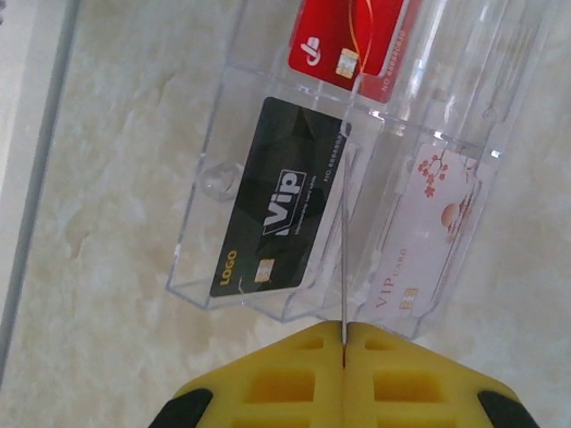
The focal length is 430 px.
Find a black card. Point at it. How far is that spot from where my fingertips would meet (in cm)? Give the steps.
Where the fingertips would meet: pixel (345, 346), depth ≈ 9.4 cm
Black card: pixel (299, 142), depth ≈ 18.0 cm
Ahead = object depth - fingertip depth = 18.0 - 9.4 = 8.6 cm
Right of the fingertips ≈ -1.9 cm
Down from the fingertips ≈ -5.4 cm
Straight-line distance = √(ahead² + right² + down²) = √(8.6² + (-1.9)² + (-5.4)²) = 10.3 cm
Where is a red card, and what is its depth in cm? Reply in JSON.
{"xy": [347, 25], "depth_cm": 17.2}
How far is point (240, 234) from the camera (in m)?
0.174
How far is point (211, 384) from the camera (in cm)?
6.5
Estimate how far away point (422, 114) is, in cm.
23.6
